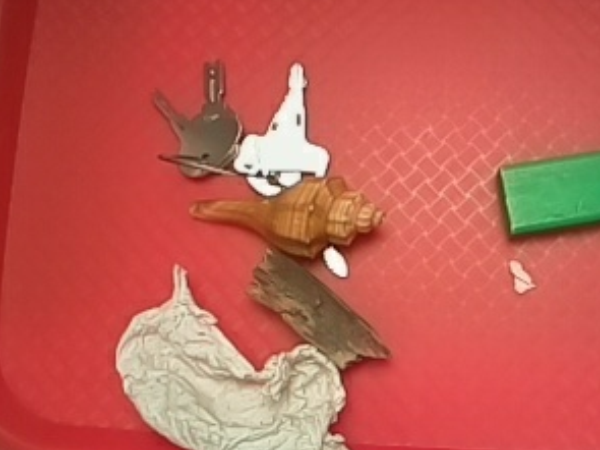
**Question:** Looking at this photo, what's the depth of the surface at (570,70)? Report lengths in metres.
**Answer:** 0.298

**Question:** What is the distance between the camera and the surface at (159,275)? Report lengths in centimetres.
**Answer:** 30.9

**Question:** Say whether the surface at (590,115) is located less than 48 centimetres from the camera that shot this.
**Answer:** yep

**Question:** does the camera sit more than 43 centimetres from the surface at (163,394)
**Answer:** nope

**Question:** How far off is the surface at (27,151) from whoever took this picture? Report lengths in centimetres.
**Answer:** 33.2

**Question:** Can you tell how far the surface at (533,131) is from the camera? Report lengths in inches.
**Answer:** 11.6

